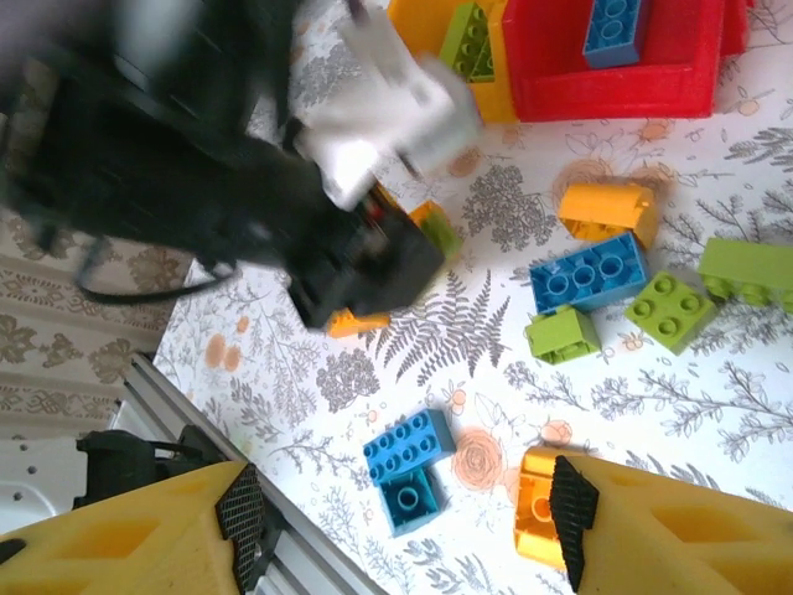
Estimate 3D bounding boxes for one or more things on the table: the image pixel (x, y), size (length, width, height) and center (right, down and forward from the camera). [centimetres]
1. orange toy brick: [591, 212], [4.8, 2.8, 3.4], [12.8, -4.8, 28.5] cm

